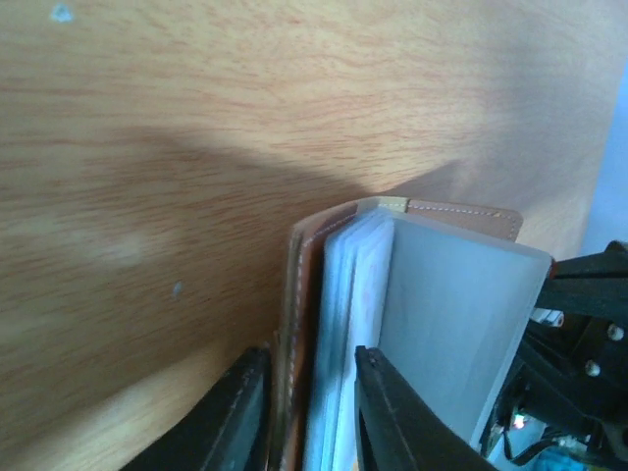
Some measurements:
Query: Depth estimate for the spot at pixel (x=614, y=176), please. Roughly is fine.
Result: 550 mm
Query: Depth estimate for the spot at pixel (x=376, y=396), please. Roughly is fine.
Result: 67 mm
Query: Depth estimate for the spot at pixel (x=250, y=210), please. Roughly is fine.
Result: 107 mm
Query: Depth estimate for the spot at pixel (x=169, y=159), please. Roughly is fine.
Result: 87 mm
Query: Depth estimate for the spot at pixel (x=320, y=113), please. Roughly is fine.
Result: 119 mm
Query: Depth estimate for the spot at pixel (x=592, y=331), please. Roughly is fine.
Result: 179 mm
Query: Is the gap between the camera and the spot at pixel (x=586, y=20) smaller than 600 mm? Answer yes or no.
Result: yes
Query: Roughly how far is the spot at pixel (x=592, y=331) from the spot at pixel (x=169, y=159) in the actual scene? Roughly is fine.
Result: 198 mm
